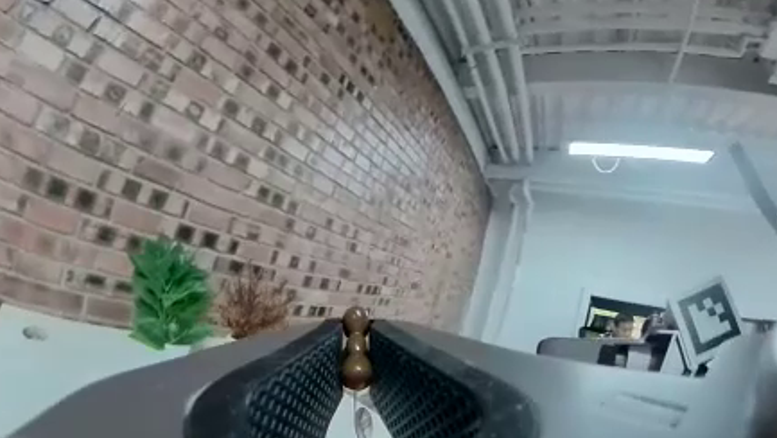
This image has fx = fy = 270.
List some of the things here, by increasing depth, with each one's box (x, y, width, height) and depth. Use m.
1. green plant: [131, 239, 81, 111]; 0.456 m
2. brown dried plant: [215, 266, 79, 73]; 0.617 m

